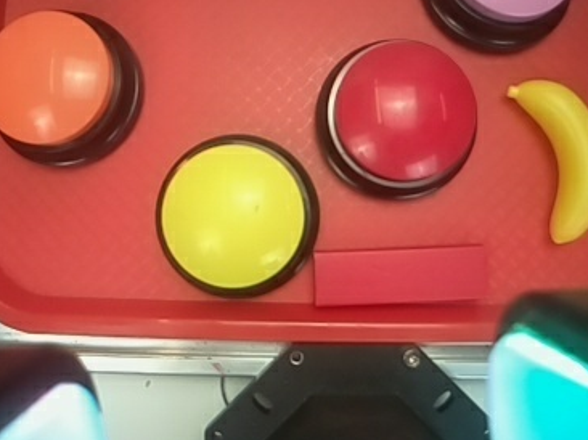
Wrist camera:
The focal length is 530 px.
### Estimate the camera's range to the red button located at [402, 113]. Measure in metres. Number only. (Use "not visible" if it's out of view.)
0.262

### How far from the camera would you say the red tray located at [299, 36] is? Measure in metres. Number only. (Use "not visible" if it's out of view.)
0.295

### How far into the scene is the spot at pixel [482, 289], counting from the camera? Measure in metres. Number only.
0.281

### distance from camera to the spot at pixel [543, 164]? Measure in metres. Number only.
0.293

